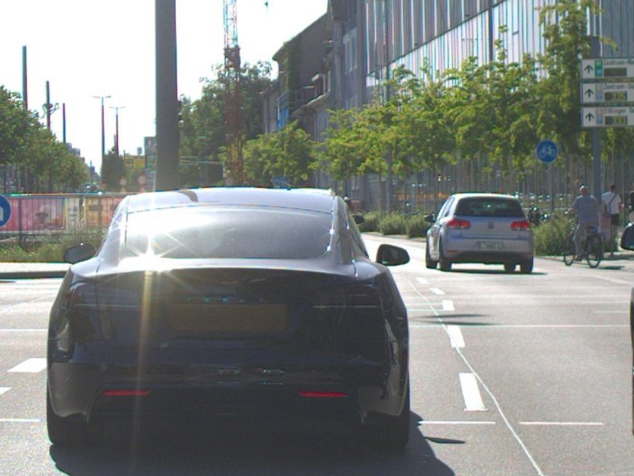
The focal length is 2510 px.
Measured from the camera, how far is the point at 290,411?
12.5 m

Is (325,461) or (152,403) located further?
(325,461)

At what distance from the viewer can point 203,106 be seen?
1902 inches

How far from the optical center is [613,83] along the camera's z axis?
2341 inches

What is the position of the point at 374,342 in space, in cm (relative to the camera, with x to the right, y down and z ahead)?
(29, 53, 1268)

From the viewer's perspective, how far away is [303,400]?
41.2 ft

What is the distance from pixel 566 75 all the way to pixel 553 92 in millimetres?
7511

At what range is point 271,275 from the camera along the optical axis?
41.4 feet

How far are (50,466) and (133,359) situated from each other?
3.01ft

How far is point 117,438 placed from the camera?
502 inches

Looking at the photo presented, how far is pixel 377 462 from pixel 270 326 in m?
1.33

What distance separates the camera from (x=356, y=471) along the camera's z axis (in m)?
13.1

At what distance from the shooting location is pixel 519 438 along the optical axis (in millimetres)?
14885

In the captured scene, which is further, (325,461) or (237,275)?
(325,461)

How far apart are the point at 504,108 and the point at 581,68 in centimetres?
1008

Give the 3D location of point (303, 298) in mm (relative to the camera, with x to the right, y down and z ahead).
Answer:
(-66, 297, 12576)

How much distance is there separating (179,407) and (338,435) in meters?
0.82

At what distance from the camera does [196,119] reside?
158 ft

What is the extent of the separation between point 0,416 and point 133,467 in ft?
10.4

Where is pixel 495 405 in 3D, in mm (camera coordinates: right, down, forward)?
(1200, 1120, 17012)
